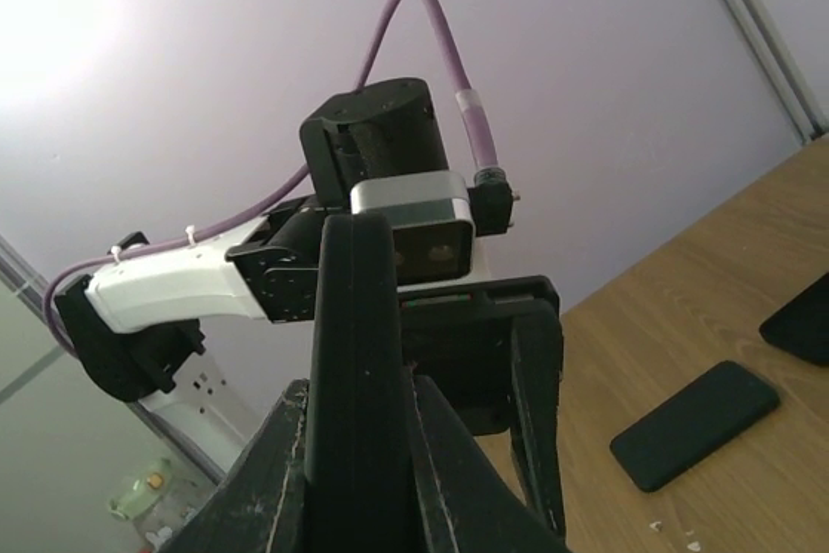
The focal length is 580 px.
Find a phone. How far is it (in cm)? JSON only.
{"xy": [728, 399], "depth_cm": 52.8}
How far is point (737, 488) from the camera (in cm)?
46.7
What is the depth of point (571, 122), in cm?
80.8
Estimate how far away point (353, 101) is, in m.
0.313
